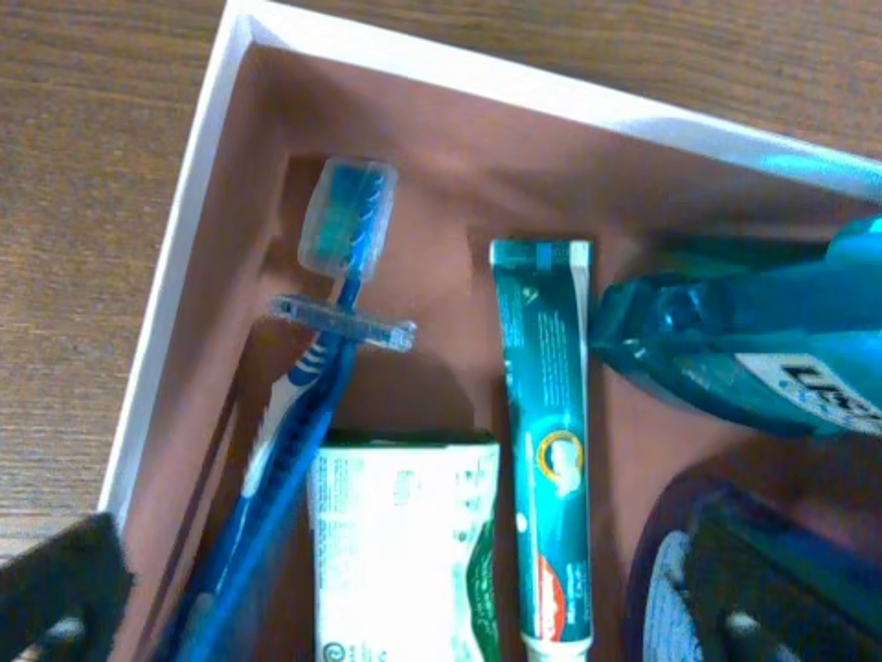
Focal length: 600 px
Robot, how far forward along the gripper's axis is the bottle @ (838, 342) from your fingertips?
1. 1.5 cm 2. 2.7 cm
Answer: 1
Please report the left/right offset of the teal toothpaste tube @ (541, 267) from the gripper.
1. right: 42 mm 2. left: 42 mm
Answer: 1
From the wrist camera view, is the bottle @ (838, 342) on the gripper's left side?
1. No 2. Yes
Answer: 1
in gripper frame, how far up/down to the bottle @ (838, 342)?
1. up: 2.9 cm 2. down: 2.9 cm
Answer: 1
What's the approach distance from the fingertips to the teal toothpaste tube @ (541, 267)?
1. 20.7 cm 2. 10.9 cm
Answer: 2
